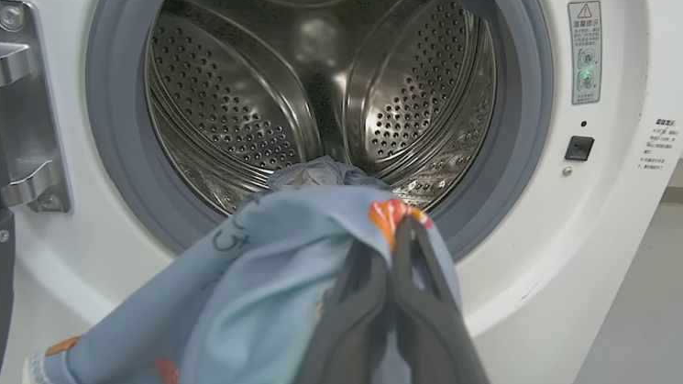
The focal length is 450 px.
**Question:** which of the spot at (499, 26) and the spot at (679, 326) does the camera see from farther away
**Answer:** the spot at (679, 326)

**Question:** What is the distance between the camera and the grey gasket at (119, 136)? In inches, please.
**Answer:** 11.8 inches

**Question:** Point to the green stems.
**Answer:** I can't tell, because I don't see any green stems.

**Question:** Check whether the distance from the camera to the spot at (668, 117) exceeds 6 inches. Return a boolean.
**Answer:** true

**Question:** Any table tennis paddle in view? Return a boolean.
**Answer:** false

